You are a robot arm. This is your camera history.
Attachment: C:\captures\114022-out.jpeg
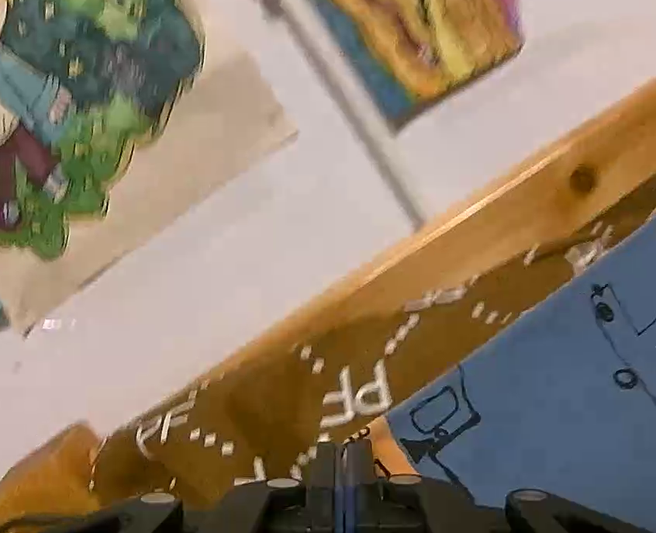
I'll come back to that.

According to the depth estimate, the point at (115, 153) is 38.1 cm from the camera.
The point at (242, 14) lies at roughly 37.2 cm from the camera.
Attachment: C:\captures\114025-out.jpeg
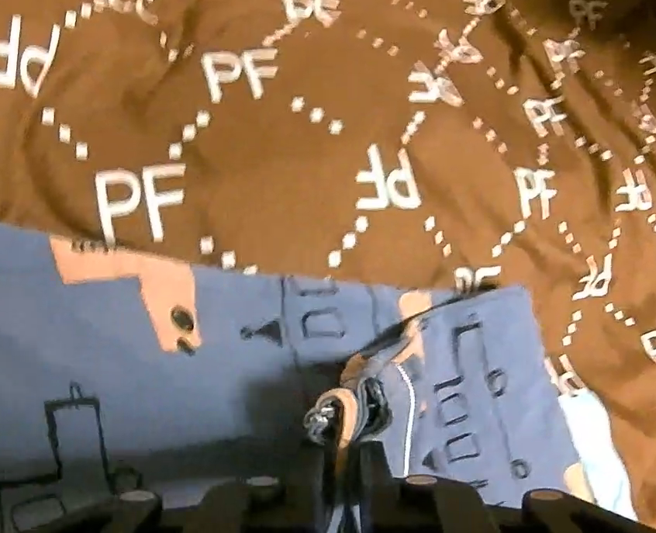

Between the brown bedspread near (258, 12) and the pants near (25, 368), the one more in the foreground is the pants.
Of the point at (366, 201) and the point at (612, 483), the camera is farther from the point at (612, 483).
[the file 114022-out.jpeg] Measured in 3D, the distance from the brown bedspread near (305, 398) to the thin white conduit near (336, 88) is 22.8 cm.
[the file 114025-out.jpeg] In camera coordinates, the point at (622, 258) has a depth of 32.4 cm.
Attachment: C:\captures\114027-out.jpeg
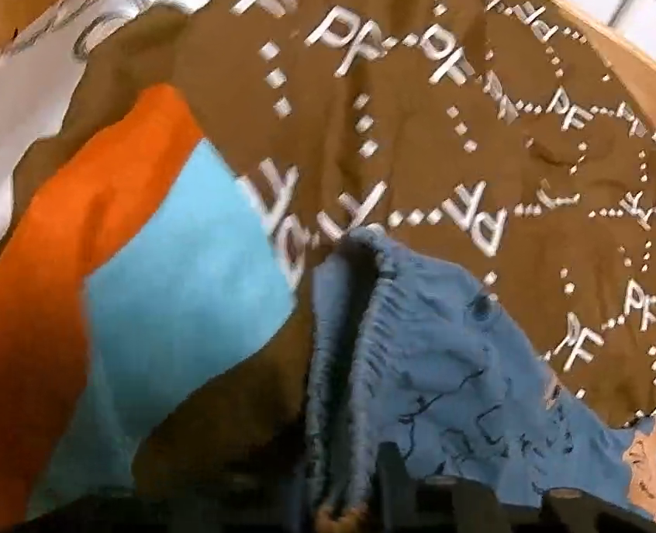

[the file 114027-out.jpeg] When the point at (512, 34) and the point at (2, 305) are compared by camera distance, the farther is the point at (512, 34).
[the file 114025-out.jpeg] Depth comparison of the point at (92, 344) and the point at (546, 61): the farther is the point at (546, 61).
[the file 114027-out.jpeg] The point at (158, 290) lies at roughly 11.5 cm from the camera.
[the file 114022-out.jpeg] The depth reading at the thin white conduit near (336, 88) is 39.1 cm.
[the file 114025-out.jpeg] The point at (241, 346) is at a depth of 18.2 cm.
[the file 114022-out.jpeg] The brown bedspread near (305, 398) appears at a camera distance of 25.9 cm.
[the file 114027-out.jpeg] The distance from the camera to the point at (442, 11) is 25.0 cm.
